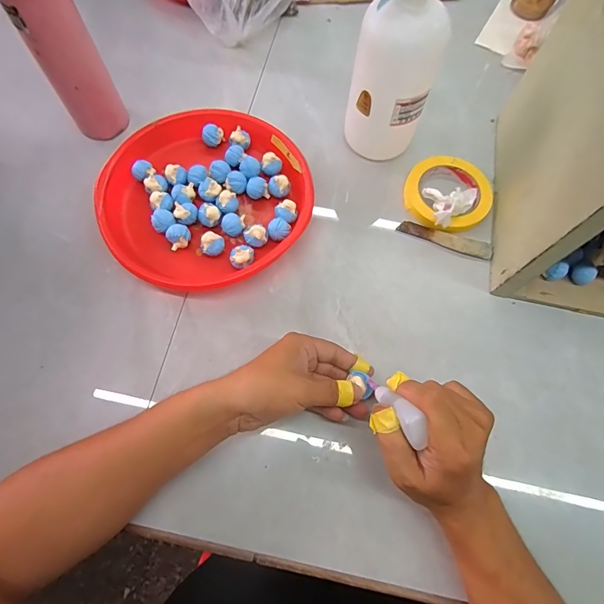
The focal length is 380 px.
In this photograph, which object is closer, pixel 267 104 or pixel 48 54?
pixel 48 54

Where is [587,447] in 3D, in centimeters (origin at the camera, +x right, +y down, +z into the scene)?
(29.8, 15.3, 40.2)

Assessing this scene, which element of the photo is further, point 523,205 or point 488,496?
point 523,205

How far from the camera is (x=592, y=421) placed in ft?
1.352

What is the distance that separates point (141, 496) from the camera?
34.2 cm

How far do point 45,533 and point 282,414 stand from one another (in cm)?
20.5

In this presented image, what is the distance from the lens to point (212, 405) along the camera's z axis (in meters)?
0.333

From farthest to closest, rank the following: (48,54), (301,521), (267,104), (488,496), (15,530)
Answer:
1. (267,104)
2. (48,54)
3. (301,521)
4. (488,496)
5. (15,530)

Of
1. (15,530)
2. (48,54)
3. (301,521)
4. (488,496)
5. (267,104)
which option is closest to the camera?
(15,530)

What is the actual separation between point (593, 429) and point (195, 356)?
0.435 meters

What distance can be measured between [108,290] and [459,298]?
41.0 cm

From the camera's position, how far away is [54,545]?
310 mm

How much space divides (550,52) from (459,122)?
13.6cm

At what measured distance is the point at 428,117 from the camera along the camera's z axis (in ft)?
1.830

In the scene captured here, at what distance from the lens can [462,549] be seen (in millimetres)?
319

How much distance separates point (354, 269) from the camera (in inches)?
18.47

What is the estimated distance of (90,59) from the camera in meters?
0.441

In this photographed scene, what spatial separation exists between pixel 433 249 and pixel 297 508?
33.0 cm

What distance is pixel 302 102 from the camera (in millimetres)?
571

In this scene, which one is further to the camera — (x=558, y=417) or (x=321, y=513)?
(x=558, y=417)

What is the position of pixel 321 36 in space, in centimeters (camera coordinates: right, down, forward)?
(3.1, -42.5, 61.6)

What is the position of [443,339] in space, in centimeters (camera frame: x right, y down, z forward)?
(16.0, 4.2, 43.4)

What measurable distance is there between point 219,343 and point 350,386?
0.158 m
